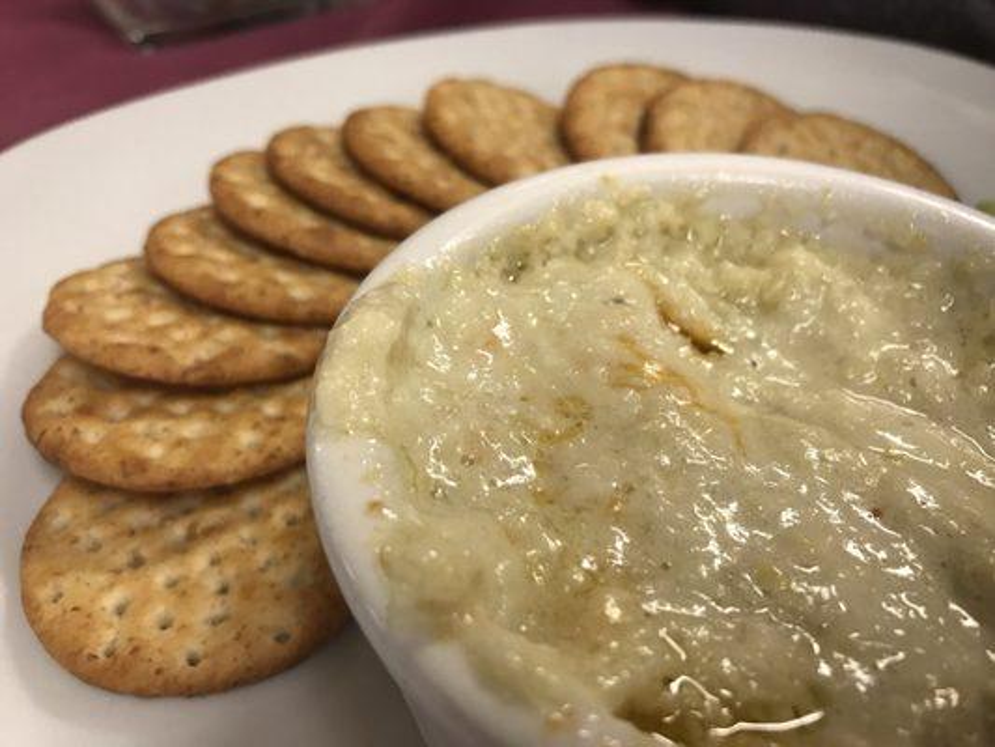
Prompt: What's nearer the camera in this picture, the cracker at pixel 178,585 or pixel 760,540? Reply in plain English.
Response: Pixel 760,540 is the nearer one.

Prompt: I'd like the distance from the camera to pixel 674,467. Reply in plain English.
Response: 23.5 cm, roughly.

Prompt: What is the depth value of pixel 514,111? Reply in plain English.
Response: It's roughly 36.4 cm from the lens.

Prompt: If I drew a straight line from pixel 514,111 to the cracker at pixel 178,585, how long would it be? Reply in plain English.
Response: ~14.5 cm

